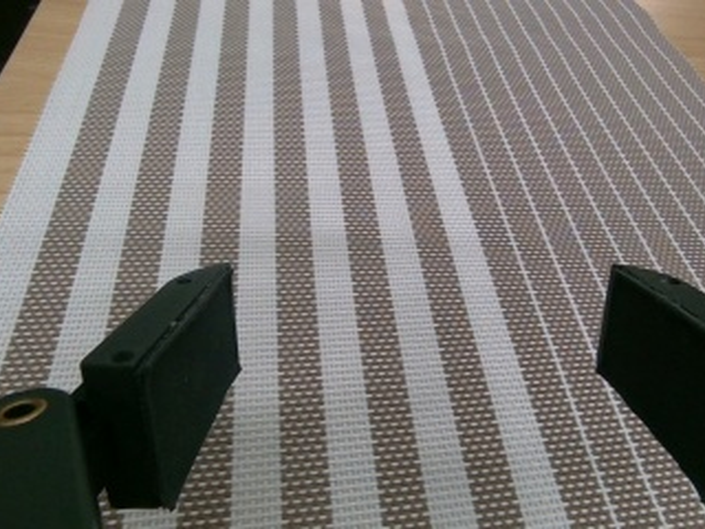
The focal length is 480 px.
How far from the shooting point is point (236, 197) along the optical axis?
16.3 cm

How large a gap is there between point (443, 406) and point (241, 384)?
54 mm

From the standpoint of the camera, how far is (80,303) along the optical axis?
0.14 metres

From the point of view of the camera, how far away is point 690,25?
276 millimetres

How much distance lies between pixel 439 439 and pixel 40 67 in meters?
0.20

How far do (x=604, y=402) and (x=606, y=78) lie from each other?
6.85 inches

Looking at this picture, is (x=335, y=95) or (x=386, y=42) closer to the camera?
(x=335, y=95)

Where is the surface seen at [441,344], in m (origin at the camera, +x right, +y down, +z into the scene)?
(0.026, 0.023, 0.137)

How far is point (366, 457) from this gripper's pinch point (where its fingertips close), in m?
0.04

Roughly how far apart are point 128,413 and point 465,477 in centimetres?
8.4

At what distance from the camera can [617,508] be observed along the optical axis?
0.12 meters

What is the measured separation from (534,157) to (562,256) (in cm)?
5.0

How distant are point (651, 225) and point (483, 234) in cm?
6.8

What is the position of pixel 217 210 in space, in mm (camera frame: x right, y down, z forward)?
(-44, -18, 159)

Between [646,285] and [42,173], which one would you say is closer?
[646,285]

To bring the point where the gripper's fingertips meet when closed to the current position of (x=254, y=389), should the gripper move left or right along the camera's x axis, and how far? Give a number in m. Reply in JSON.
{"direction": "left", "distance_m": 0.041}

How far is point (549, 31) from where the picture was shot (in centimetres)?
25.0

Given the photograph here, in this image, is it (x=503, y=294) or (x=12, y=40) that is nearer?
(x=503, y=294)

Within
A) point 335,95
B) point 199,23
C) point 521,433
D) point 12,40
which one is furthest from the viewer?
point 12,40

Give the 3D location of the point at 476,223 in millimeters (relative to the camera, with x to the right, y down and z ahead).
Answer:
(44, -14, 166)

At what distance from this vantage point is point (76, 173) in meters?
0.16

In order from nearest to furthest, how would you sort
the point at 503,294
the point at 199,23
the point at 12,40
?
1. the point at 503,294
2. the point at 199,23
3. the point at 12,40

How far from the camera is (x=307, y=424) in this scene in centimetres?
12.1

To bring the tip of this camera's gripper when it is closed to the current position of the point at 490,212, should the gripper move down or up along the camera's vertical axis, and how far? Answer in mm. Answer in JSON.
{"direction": "up", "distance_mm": 26}

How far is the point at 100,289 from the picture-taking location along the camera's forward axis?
5.45 inches

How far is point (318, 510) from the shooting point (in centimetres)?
11.0

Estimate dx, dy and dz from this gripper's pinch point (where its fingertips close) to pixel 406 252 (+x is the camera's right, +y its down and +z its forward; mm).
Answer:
(2, -11, 43)
